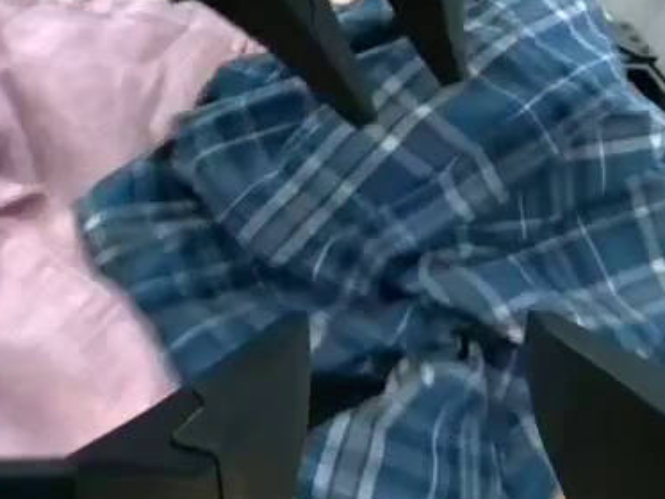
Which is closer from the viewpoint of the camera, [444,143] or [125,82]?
[444,143]

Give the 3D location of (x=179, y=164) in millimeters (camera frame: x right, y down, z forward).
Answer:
(-70, -39, 271)

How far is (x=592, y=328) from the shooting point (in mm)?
227

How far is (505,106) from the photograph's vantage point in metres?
0.226

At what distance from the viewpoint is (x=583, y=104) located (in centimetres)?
23.0

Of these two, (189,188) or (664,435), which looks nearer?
(664,435)

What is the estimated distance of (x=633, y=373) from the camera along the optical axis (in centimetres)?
7.5

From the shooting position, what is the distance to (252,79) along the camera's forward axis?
26.8cm

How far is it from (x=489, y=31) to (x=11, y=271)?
0.754ft

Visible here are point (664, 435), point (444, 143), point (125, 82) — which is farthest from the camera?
point (125, 82)

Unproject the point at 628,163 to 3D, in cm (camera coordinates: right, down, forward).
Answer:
(12.6, -3.7, 23.9)

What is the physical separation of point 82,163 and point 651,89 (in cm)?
46.3

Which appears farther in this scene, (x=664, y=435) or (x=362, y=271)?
(x=362, y=271)

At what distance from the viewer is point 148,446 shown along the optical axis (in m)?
0.061

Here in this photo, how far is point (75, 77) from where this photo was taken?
1.126ft

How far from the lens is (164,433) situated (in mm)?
63

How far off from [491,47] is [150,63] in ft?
0.720

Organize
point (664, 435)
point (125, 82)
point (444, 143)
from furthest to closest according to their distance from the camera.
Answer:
point (125, 82), point (444, 143), point (664, 435)

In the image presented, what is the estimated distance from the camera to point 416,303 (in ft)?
0.811

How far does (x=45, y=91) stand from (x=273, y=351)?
313 mm

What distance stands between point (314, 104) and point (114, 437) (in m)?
0.205

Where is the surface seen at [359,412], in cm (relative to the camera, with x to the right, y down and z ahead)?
(1.1, 6.6, 23.5)

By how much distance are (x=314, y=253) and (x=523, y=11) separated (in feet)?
0.444
